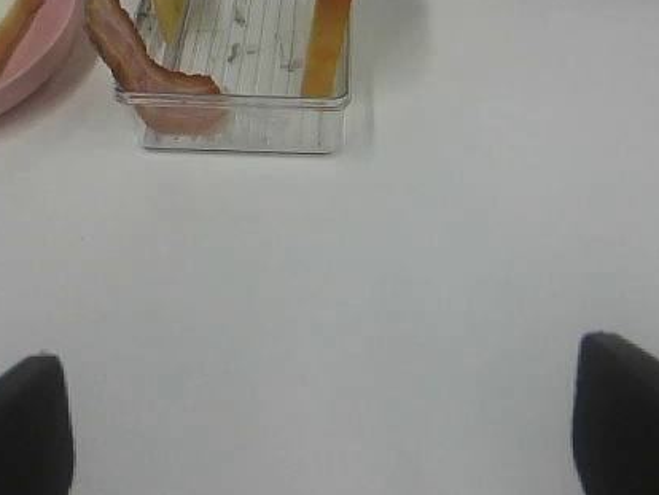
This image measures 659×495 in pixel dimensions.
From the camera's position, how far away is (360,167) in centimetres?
46.7

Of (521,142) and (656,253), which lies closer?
(656,253)

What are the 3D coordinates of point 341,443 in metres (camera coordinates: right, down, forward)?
(0.005, 0.088, 0.367)

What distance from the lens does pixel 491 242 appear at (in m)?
0.436

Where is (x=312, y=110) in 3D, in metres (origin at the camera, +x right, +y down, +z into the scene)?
(-0.009, -0.076, 0.439)

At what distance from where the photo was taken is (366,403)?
37.9 centimetres

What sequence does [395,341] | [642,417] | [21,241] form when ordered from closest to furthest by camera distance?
[642,417]
[395,341]
[21,241]

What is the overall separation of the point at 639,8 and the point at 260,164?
29.8cm

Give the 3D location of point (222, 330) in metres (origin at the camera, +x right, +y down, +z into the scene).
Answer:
(-0.054, 0.041, 0.401)

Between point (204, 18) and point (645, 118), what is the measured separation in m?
0.298

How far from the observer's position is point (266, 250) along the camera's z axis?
431 mm

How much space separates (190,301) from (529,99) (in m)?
0.250

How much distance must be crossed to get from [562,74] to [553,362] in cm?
21.3

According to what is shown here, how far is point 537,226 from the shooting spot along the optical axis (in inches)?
17.45

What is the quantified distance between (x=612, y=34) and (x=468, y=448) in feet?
1.050

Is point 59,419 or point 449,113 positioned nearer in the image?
point 59,419

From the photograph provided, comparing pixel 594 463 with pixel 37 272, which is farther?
pixel 37 272

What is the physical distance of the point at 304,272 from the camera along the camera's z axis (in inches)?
16.64

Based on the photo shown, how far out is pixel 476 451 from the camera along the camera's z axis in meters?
0.366

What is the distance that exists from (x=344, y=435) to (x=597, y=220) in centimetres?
19.0

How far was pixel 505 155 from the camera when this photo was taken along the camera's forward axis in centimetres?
47.4

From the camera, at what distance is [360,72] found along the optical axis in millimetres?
518

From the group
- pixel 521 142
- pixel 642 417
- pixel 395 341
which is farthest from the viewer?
pixel 521 142
